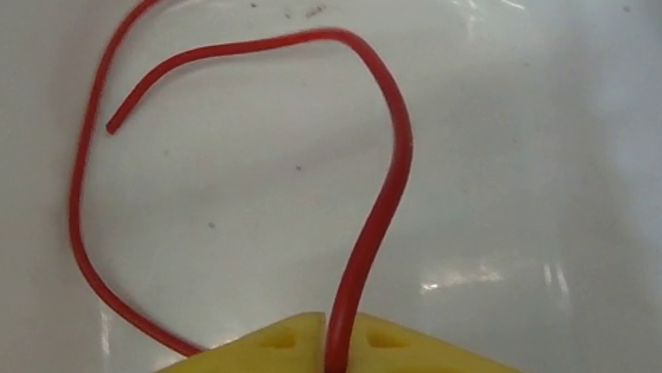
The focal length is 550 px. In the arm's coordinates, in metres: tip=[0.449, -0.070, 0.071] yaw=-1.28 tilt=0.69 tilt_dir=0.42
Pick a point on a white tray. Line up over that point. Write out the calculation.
White tray: at (608, 73)
Where the gripper would land: (353, 311)
Offset right in the image: about 0.064 m
Offset up in the image: about 0.057 m
Image right, in the arm's axes = (cos(yaw), sin(yaw)) = (cos(-1.28), sin(-1.28)) = (0.287, -0.958)
Image up, in the arm's axes = (-sin(yaw), cos(yaw)) = (0.958, 0.287)
Move = offset right * image right + offset up * image up = 0.064 * (0.287, -0.958) + 0.057 * (0.958, 0.287) = (0.073, -0.045) m
New position = tip + move = (0.449, -0.070) + (0.073, -0.045) = (0.522, -0.115) m
Length of the move = sqrt(0.073^2 + (-0.045)^2) = 0.086 m
Lined up before the move (within 0.02 m)? 0.086 >= 0.02, so no
